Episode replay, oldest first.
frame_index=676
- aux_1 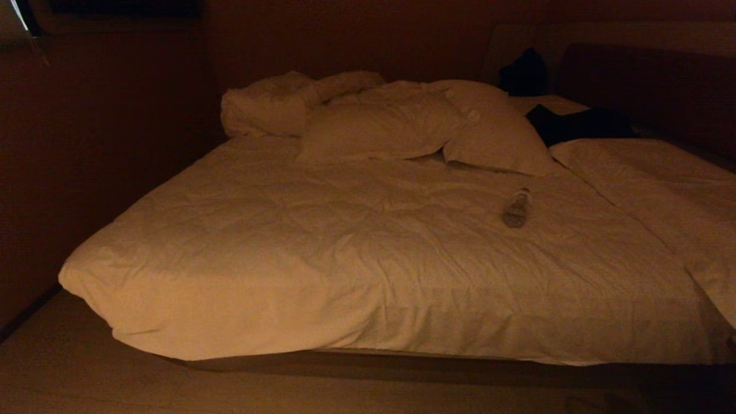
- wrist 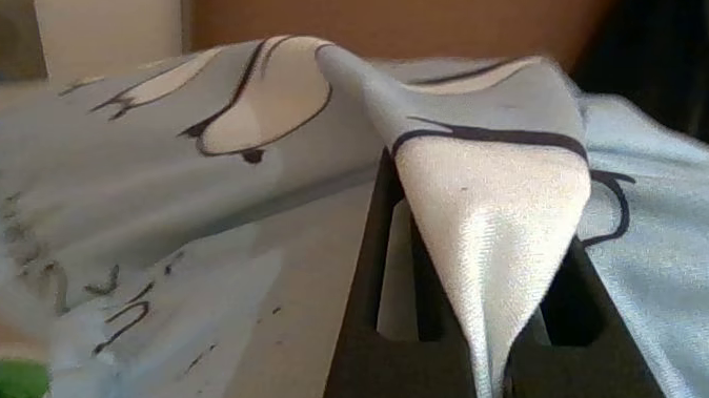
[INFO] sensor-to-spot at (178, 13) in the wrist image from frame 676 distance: 0.660 m
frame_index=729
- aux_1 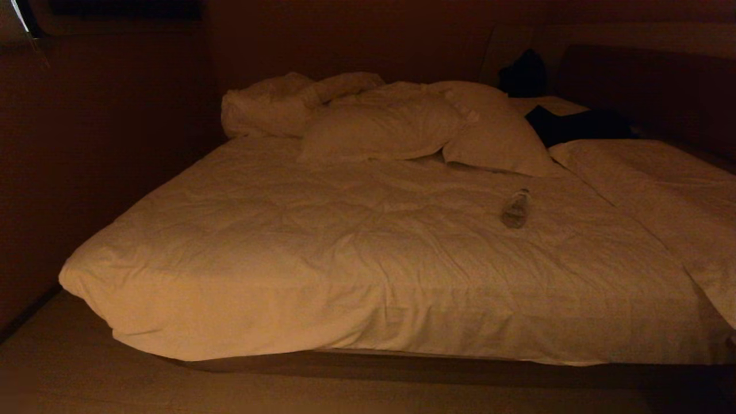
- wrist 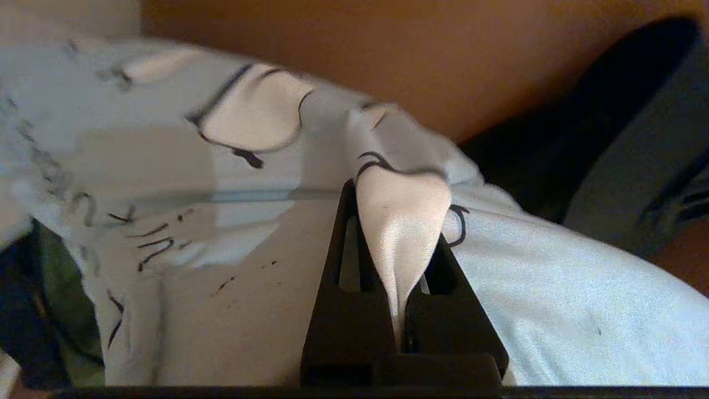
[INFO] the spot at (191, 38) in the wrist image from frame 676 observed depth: 0.670 m
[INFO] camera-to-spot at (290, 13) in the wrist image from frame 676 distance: 0.661 m
